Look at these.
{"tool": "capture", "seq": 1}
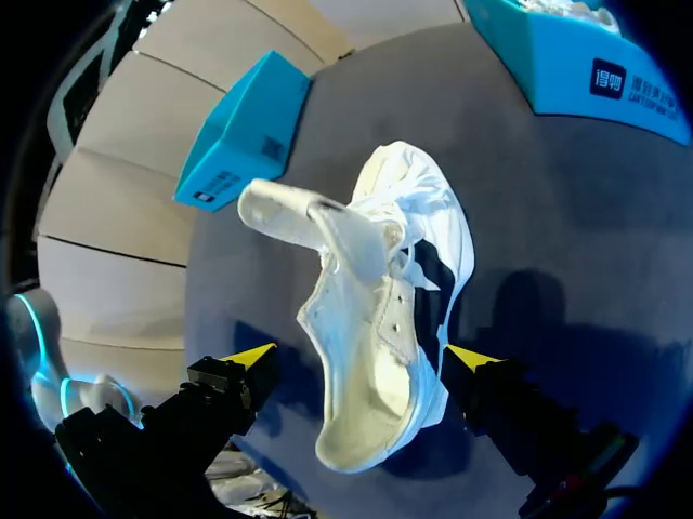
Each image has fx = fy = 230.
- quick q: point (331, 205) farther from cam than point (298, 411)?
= no
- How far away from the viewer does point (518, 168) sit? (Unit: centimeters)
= 17.7
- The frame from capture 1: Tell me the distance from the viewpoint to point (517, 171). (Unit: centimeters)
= 17.7
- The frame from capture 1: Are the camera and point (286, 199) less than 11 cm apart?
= yes
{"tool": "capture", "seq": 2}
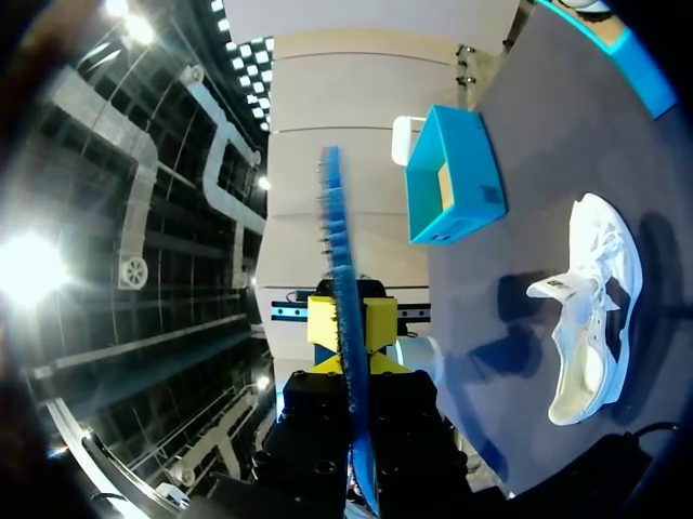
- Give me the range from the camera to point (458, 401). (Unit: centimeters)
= 60.7
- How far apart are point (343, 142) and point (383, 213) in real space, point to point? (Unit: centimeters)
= 74.6
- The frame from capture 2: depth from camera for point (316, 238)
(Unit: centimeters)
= 186.0
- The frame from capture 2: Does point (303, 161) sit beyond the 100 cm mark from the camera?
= yes
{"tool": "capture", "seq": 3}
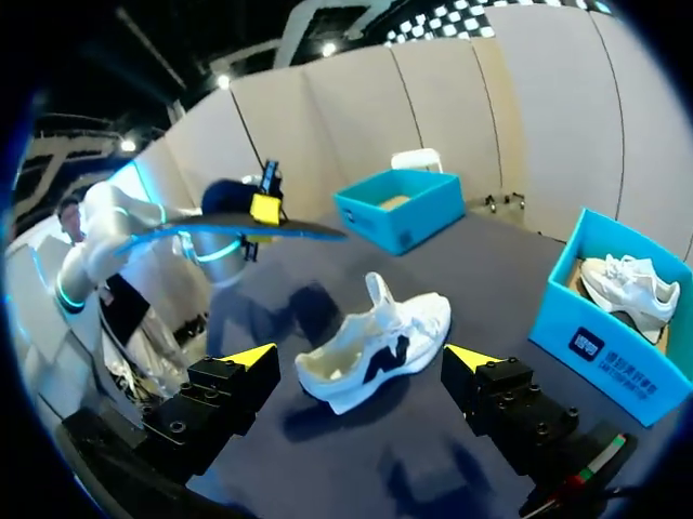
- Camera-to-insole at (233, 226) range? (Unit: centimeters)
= 15.0
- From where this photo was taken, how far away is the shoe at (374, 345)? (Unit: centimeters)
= 30.8
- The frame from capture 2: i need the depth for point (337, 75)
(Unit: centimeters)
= 153.5
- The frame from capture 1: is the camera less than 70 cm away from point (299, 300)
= yes
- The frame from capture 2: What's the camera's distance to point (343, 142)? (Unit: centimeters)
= 180.7
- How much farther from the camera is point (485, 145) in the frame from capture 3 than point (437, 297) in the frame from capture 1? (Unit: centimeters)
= 166.2
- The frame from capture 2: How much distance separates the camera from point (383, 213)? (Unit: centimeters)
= 197.8
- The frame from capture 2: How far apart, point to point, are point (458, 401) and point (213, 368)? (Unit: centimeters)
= 505.8
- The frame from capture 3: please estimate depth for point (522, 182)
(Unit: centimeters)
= 193.8
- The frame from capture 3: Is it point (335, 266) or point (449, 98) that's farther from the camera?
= point (449, 98)
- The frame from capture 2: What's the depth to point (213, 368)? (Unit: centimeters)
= 380.8
